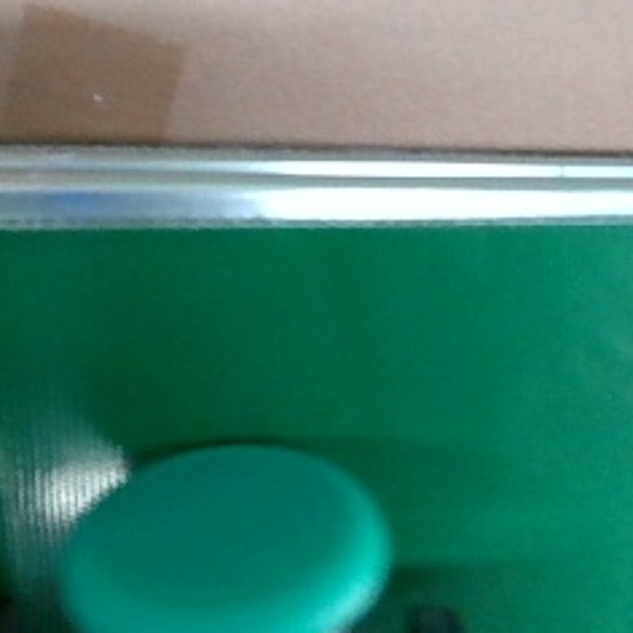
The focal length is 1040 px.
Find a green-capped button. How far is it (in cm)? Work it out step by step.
Pixel: (237, 553)
Endpoints: (65, 560), (387, 560)
Size in the image = 387 - 65 = 322 px
Real size ~ 4.2 cm
Distance from the camera = focal length * real size / size in the image = 1040 * 4.2 / 322 = 13.6 cm
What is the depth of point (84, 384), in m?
0.143
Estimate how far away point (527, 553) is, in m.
0.164
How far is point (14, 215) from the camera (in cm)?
12.9
